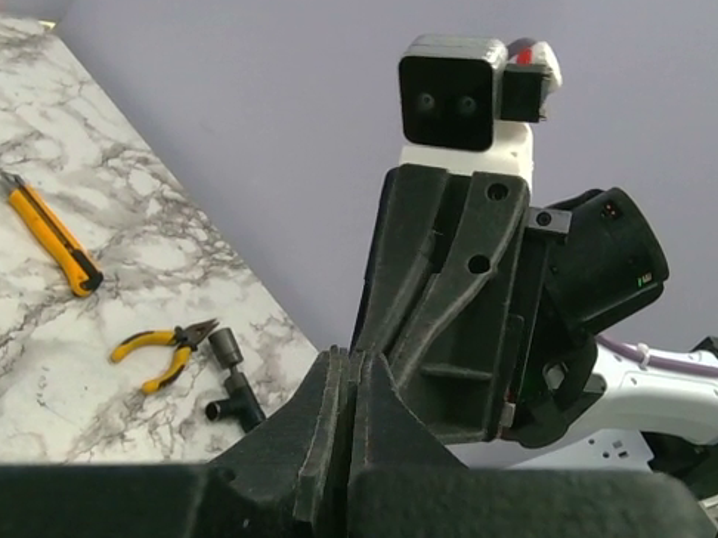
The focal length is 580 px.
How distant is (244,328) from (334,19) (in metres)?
0.411

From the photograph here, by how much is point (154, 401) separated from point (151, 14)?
554mm

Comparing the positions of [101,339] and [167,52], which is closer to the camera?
[101,339]

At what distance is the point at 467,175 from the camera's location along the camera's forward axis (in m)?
0.230

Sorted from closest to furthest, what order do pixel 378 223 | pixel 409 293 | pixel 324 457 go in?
1. pixel 324 457
2. pixel 409 293
3. pixel 378 223

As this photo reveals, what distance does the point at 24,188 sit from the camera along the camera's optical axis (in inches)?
22.86

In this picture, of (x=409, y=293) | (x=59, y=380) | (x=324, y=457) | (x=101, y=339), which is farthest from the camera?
(x=101, y=339)

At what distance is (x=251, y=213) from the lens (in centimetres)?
84.8

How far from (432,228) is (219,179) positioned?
684 mm

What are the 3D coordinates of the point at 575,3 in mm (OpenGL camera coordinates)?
(252, 308, -671)

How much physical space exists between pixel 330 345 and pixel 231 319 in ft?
0.607

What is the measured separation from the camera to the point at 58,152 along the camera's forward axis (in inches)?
26.70

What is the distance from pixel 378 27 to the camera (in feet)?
2.428

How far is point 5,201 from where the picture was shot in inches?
22.59

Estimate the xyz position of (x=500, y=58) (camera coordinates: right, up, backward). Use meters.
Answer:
(0.057, 0.084, -0.232)

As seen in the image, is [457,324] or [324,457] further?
[457,324]

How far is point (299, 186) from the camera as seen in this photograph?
81.9 centimetres

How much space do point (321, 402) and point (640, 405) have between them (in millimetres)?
357

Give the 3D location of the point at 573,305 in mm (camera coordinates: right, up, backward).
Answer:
(116, -20, -307)

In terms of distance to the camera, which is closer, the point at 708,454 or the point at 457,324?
the point at 457,324

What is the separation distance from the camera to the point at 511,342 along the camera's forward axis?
0.718 ft

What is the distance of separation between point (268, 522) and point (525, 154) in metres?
0.226

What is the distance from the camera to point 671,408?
40.3 centimetres
